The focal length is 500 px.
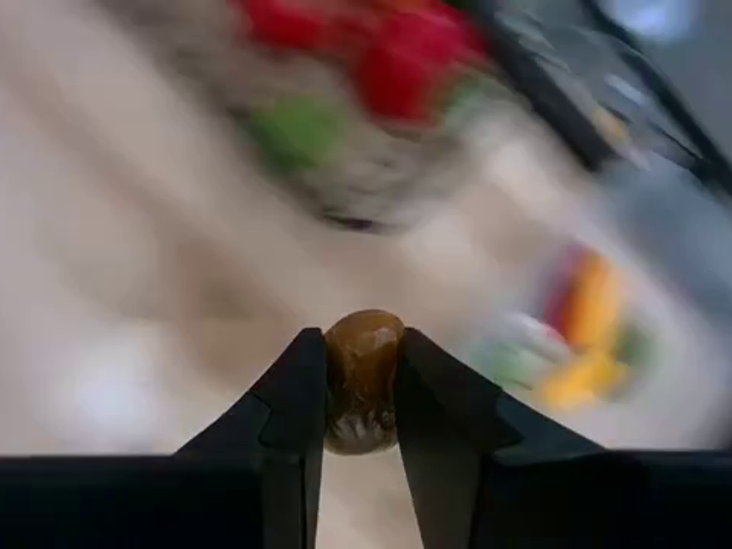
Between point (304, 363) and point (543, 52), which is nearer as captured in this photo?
point (304, 363)

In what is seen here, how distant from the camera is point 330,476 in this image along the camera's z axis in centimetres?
28.5

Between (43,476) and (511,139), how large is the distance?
349 millimetres

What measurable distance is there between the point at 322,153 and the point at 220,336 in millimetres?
117

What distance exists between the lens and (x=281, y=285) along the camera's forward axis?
0.29 metres

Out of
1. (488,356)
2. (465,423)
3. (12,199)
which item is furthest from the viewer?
(488,356)

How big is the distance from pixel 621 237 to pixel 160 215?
0.30 meters

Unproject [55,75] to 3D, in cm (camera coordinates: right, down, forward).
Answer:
(-17.7, -11.4, 26.5)

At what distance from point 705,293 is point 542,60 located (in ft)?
0.66

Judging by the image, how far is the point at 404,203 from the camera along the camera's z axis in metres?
0.32

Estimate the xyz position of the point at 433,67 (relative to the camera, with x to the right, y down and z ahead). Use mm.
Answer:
(35, -108, 262)

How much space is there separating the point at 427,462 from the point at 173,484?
5.8cm

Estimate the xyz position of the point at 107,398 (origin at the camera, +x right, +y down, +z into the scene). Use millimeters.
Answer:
(-140, 67, 255)

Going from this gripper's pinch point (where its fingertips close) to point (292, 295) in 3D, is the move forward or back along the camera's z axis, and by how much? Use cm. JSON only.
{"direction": "forward", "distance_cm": 18.1}

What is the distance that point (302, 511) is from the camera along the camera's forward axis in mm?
60

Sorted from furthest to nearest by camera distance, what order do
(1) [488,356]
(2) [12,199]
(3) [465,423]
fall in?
(1) [488,356], (2) [12,199], (3) [465,423]

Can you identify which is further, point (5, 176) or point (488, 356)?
point (488, 356)

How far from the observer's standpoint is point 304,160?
266 millimetres

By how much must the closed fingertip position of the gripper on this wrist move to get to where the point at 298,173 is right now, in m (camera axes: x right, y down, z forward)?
(-0.038, -0.074, 0.164)

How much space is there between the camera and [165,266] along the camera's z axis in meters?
0.27

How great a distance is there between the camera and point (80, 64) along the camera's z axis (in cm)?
26.9

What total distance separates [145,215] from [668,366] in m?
0.35

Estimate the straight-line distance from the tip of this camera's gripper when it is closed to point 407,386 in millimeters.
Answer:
18

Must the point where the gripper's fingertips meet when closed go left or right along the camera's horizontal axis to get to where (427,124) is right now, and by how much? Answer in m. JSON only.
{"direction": "right", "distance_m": 0.034}

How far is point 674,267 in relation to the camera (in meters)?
0.36

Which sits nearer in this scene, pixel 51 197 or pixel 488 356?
pixel 51 197

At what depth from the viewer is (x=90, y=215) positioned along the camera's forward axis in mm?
263
